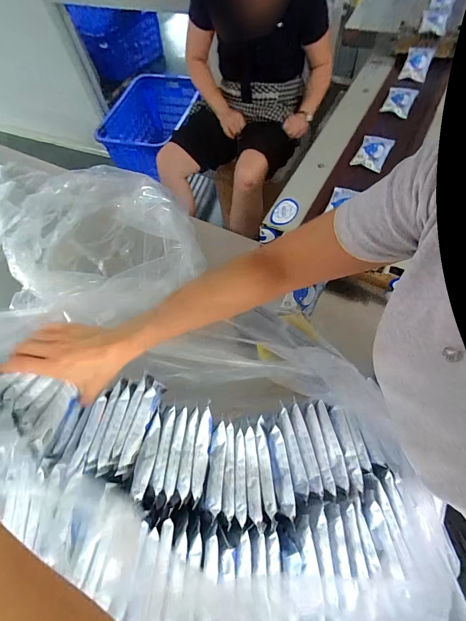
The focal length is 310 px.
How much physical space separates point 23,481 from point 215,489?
263 mm

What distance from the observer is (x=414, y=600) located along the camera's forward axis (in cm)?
34.5

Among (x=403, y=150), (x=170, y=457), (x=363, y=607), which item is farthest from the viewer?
(x=403, y=150)

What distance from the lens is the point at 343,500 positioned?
1.333 ft

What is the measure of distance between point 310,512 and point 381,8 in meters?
1.558

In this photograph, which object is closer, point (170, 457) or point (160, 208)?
point (170, 457)

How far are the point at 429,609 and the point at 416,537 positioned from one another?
64 millimetres

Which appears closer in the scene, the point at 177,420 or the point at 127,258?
the point at 177,420

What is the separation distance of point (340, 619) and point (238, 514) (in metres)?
0.150

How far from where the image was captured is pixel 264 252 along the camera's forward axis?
1.210 ft

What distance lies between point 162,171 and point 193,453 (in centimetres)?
116.7

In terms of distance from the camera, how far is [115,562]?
1.293 feet

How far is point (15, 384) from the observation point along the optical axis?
0.360 m

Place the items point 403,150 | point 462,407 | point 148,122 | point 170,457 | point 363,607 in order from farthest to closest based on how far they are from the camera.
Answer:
1. point 148,122
2. point 403,150
3. point 170,457
4. point 363,607
5. point 462,407

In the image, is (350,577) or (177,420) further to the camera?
(177,420)

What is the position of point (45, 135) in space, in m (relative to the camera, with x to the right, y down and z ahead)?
(-1.374, -1.279, 2.279)

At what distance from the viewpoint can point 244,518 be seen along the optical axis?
0.406 m

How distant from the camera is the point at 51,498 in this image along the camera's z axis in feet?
1.398

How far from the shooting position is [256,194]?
117.8cm

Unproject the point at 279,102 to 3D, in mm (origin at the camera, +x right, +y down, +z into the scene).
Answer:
(171, -768, 1149)

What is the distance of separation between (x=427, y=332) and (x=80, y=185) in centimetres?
101.2

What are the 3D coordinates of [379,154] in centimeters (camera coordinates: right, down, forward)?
(40.2, -42.9, 85.6)

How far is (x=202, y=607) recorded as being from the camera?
1.212 ft
